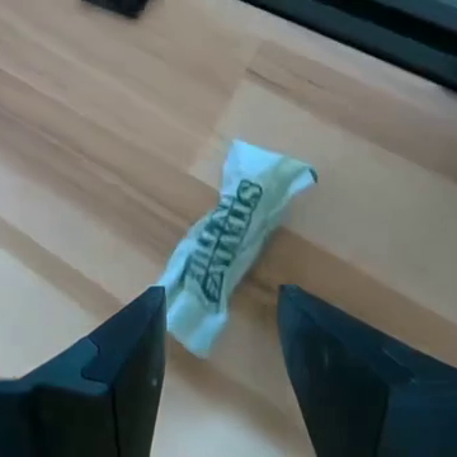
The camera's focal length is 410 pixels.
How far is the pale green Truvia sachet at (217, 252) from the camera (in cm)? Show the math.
Physical span ≈ 5.6 cm
Edges: (169, 331), (278, 155)
Apparent span = √((278 − 169)² + (331 − 155)²) = 207 px
Distance = focal length × physical span / apparent span = 410 × 5.6 / 207 = 11.1 cm
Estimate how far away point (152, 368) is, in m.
0.083
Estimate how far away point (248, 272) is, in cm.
11.3
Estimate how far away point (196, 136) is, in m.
0.120
